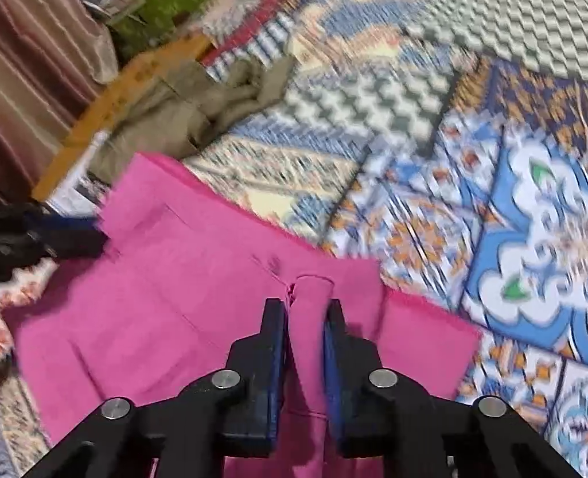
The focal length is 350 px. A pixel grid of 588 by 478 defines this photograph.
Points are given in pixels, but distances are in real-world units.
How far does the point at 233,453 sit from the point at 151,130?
15.66 inches

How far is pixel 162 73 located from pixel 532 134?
0.431 m

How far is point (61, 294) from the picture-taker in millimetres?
196

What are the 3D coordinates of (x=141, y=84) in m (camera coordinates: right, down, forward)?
(-0.365, -0.365, 0.730)

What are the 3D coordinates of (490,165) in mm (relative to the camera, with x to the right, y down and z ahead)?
(122, -45, 192)

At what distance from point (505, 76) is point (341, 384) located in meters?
0.297

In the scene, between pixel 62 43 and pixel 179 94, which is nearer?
pixel 179 94

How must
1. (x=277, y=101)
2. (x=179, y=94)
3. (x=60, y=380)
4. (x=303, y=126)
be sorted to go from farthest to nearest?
(x=179, y=94) > (x=277, y=101) > (x=303, y=126) > (x=60, y=380)

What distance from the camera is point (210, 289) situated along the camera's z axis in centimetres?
16.3

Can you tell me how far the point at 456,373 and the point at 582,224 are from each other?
4.97 inches

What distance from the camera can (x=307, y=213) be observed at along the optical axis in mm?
213

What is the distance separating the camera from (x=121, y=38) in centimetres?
138.6

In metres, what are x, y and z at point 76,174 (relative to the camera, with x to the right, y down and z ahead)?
(-0.313, -0.090, 0.432)

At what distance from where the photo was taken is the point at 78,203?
1.333 ft

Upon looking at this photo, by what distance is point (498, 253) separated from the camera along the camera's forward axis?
17.6cm

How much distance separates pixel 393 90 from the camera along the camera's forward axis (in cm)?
23.5

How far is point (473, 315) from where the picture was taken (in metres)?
0.163

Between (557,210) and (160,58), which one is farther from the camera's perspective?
(160,58)

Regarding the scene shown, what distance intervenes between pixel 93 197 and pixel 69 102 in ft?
4.527

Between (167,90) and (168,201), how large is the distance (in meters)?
0.265

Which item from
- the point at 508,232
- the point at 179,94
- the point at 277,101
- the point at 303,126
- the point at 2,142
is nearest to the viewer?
the point at 508,232

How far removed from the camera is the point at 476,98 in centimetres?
21.7

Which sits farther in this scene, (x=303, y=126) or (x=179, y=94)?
(x=179, y=94)
